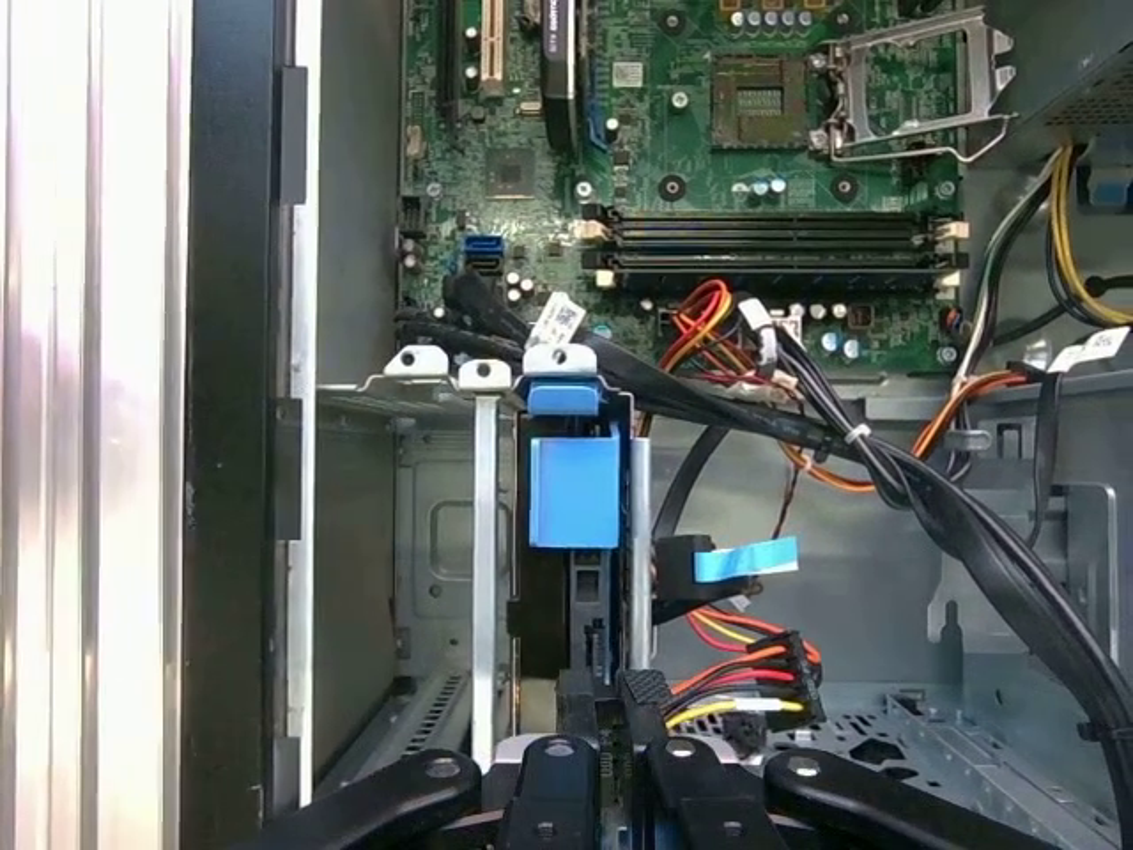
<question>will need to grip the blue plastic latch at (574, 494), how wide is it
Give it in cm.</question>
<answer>2.1 cm</answer>
